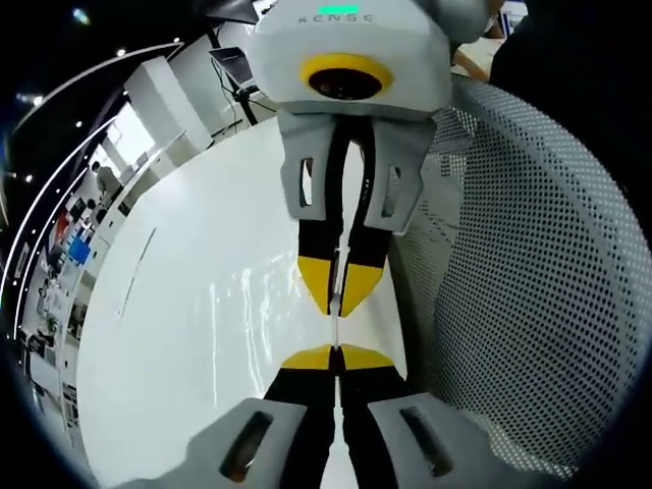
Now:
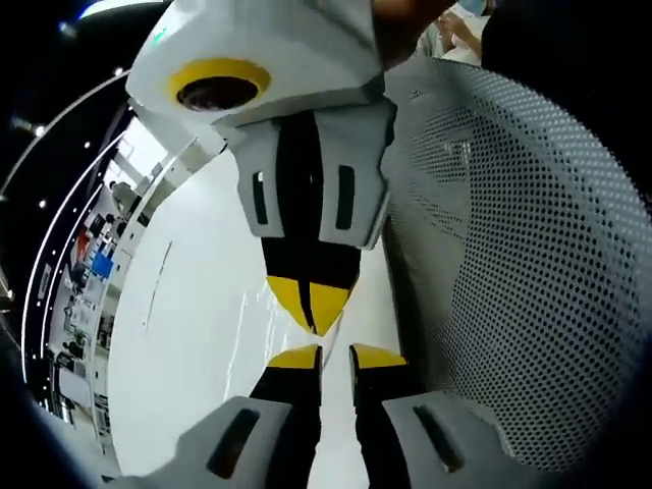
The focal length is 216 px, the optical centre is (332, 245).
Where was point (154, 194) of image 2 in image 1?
[137, 184]
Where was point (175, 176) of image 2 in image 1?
[160, 168]
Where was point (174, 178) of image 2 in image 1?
[159, 170]
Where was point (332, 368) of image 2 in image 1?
hidden
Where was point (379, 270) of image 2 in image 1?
hidden
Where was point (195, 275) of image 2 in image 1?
[175, 266]
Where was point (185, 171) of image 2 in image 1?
[170, 164]
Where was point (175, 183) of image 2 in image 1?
[159, 175]
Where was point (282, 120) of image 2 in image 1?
moved
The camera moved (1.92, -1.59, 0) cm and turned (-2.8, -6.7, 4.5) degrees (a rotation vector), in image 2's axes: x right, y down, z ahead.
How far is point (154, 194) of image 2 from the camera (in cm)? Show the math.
Same point in image 1: (137, 184)
Lens distortion: too large to triangulate
Estimated depth ≈ 211.2 cm
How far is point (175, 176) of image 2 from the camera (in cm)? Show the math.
Same point in image 1: (160, 168)
Lens distortion: too large to triangulate
Estimated depth ≈ 226.3 cm
